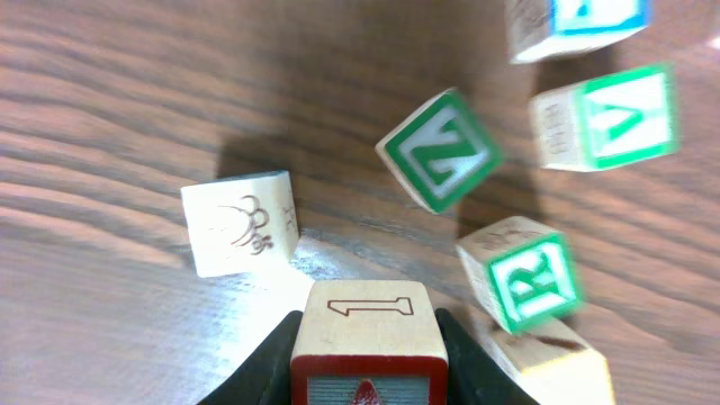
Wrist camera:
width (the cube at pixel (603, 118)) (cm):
3.0
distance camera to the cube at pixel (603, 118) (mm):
120
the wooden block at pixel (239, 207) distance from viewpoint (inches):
4.6
